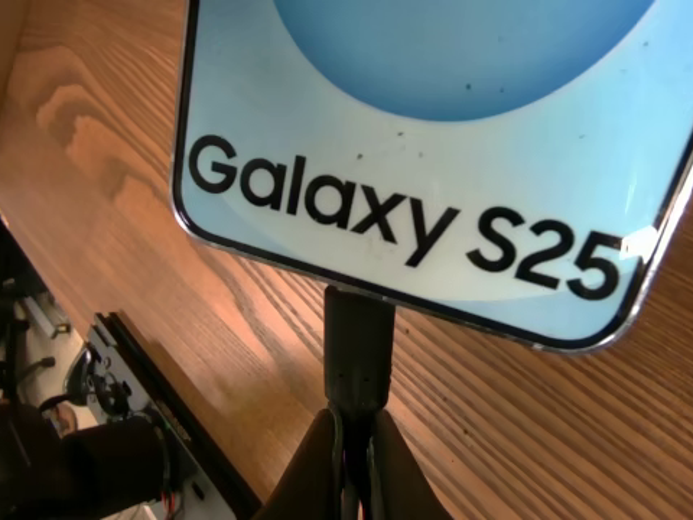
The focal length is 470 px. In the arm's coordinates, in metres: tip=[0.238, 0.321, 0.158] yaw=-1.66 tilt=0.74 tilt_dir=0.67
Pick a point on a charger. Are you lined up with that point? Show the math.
Charger: pixel (360, 347)
Spot straight below the gripper: (531, 351)
Error right in the image ≈ 0.007 m (measured parallel to the ground, though from here the point appears left of the landing spot)
Error up in the image ≈ 0.019 m
Image right, in the arm's axes = (cos(yaw), sin(yaw)) = (cos(-1.66), sin(-1.66)) = (-0.089, -0.996)
Image up, in the arm's axes = (-sin(yaw), cos(yaw)) = (0.996, -0.089)
Move = error right · image right + error up · image up = 0.007 · (-0.089, -0.996) + 0.019 · (0.996, -0.089) = (0.018, -0.009) m
Target = tip + move = (0.238, 0.321) + (0.018, -0.009) = (0.256, 0.312) m
Distance to move = √(0.018² + (-0.009)²) = 0.02012 m
Lined up (within 0.02 m)? 0.02012 ≥ 0.02, so no
